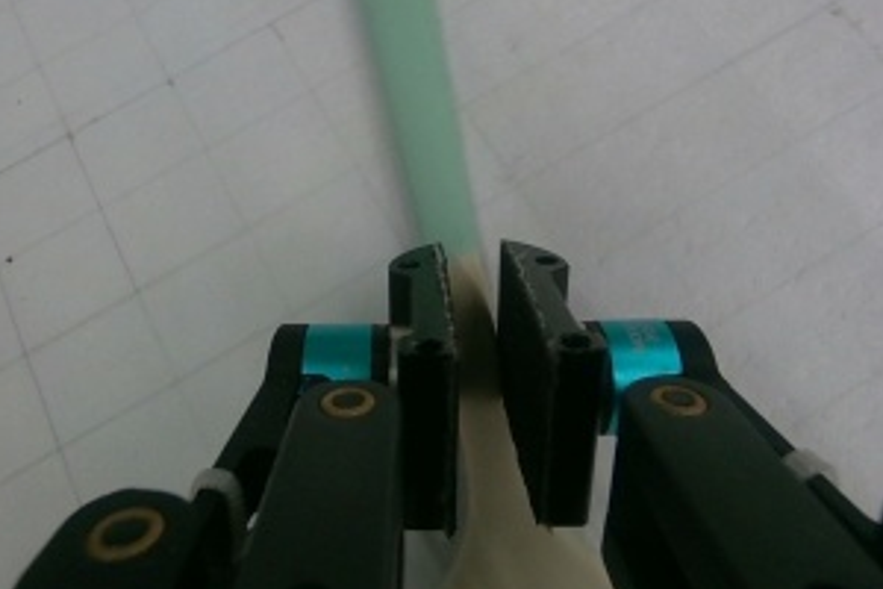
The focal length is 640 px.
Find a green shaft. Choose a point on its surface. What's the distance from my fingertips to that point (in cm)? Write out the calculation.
Where the fingertips would meet: pixel (456, 313), depth ≈ 11.2 cm
Green shaft: pixel (422, 113), depth ≈ 12.5 cm
Ahead = object depth - fingertip depth = 12.5 - 11.2 = 1.3 cm
Right of the fingertips ≈ -0.6 cm
Down from the fingertips ≈ -3.8 cm
Total distance = sqrt(ahead^2 + right^2 + down^2) = sqrt(1.3^2 + (-0.6)^2 + (-3.8)^2) = 4.1 cm
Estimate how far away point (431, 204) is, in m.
0.119
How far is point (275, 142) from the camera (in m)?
0.127
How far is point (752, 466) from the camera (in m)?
0.057
